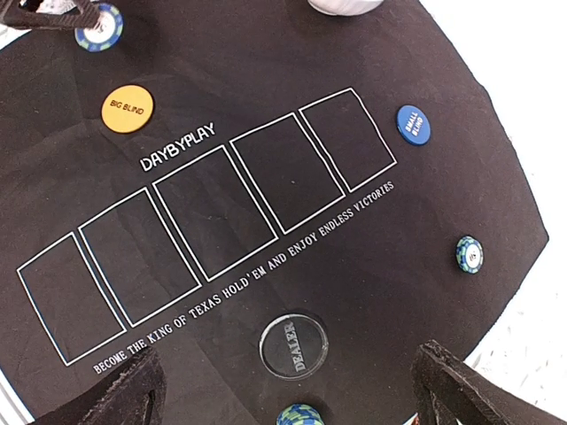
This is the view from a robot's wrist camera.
What's the hand-relative offset to the blue disc located at (414, 127)? Answer: 14.9 cm to the right, 3.8 cm up, 26.6 cm forward
